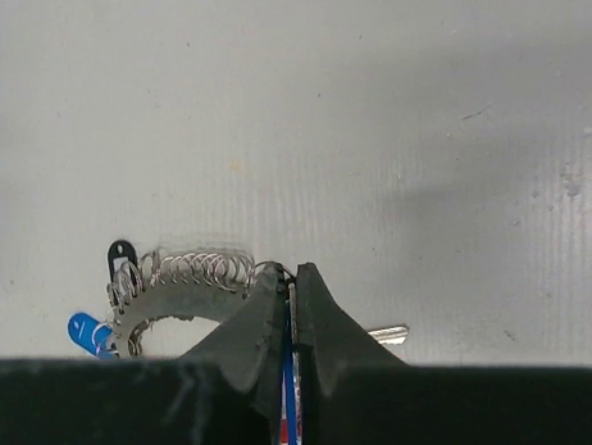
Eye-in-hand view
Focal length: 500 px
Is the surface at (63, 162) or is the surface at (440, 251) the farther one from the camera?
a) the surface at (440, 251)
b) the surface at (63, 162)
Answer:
b) the surface at (63, 162)
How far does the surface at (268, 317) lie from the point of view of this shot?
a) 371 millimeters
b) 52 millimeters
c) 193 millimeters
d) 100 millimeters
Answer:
d) 100 millimeters
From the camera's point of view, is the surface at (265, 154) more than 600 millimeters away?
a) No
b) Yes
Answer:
a) No
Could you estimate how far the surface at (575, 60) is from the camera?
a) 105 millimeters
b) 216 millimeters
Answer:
b) 216 millimeters
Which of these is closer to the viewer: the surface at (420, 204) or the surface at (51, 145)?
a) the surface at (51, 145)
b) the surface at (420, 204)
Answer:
b) the surface at (420, 204)
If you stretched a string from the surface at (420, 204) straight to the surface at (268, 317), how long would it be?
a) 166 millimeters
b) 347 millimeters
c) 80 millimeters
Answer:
a) 166 millimeters
